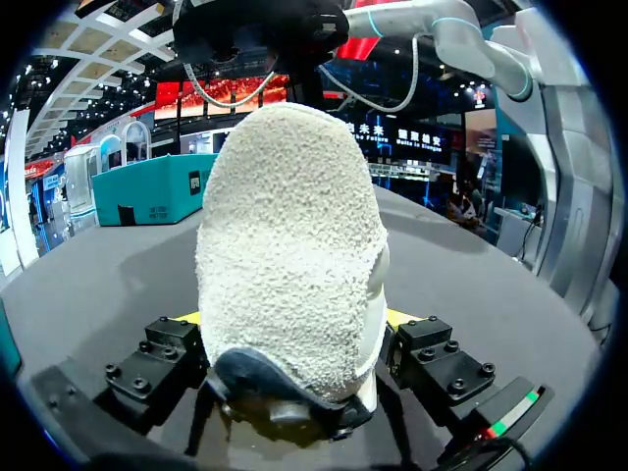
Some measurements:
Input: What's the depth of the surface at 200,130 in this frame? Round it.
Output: 4.0 m
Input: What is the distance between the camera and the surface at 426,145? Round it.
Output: 2.3 m
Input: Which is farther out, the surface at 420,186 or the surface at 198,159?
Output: The surface at 420,186
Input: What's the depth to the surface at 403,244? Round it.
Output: 0.3 m
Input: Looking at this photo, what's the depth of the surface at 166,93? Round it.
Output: 3.4 m
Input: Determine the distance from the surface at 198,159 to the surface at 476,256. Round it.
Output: 0.6 m
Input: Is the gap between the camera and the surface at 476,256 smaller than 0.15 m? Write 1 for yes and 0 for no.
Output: 0
